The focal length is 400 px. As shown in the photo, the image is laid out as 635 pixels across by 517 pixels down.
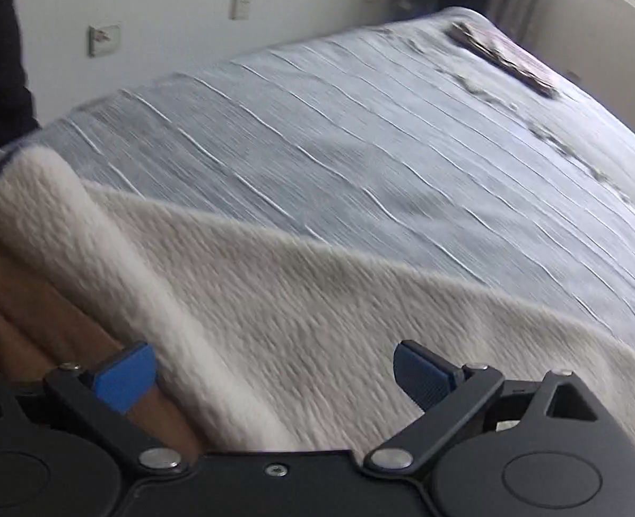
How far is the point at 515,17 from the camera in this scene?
5.025ft

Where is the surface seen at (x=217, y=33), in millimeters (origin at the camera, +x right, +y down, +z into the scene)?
(-295, -701, 1056)

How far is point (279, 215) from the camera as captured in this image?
285 millimetres

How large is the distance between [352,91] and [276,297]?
1.015ft

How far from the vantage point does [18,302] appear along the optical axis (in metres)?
0.147

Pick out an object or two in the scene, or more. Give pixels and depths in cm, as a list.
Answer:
- fleece (283, 296): 24.5 cm

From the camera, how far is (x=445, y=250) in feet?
1.009

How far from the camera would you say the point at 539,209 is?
39.8 cm

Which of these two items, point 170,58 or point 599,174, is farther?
point 170,58

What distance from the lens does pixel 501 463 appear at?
0.189 ft

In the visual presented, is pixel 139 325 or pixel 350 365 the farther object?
pixel 350 365

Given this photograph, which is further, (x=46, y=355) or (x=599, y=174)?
(x=599, y=174)

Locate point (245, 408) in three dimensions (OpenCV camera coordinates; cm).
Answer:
(-3.2, 7.0, 17.3)

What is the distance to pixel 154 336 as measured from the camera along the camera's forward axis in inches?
6.46

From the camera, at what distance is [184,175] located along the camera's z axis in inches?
11.31

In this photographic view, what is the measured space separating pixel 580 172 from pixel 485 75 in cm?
28.1

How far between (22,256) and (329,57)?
1.566 feet

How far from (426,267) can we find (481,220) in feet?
0.326
